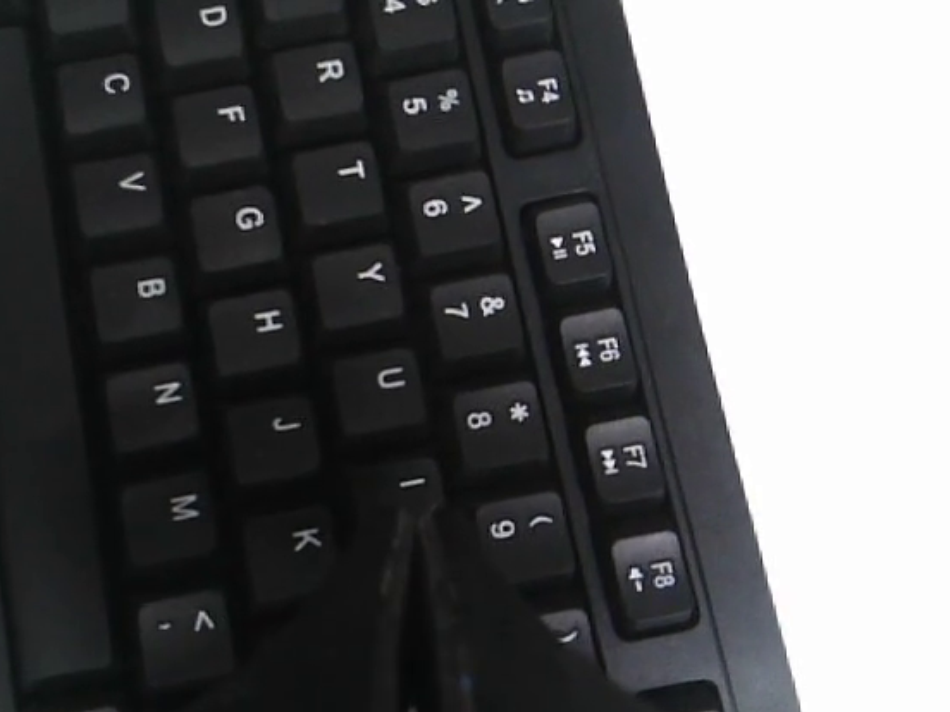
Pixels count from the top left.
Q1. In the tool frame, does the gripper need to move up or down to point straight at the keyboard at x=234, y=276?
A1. up

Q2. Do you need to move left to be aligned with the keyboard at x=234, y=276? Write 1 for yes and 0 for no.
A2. 1

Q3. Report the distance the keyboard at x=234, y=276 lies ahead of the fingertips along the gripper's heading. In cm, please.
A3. 4.3

